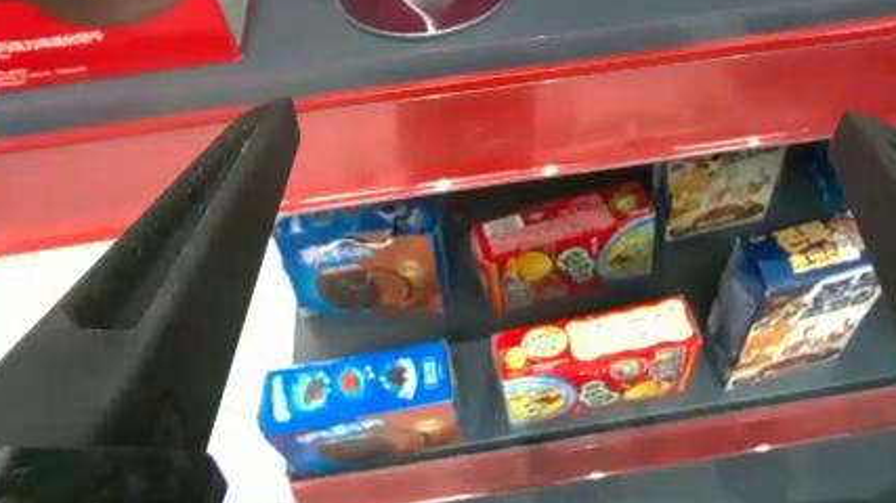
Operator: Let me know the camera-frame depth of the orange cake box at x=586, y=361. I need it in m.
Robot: approx. 0.444 m
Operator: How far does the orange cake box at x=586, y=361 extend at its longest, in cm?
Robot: approx. 13.3 cm
